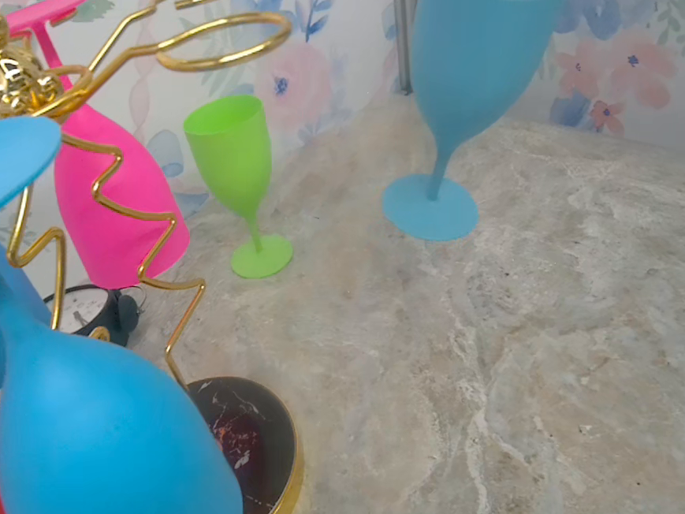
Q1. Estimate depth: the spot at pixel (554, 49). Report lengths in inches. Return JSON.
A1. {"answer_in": 30.6}

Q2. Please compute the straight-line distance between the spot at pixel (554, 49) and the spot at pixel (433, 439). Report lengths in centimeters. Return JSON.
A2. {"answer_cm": 57.7}

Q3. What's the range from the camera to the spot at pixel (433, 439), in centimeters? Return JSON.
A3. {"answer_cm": 40.9}

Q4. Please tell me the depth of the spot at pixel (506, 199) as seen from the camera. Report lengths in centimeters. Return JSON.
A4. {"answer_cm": 62.9}

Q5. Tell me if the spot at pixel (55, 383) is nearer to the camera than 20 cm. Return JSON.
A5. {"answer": true}

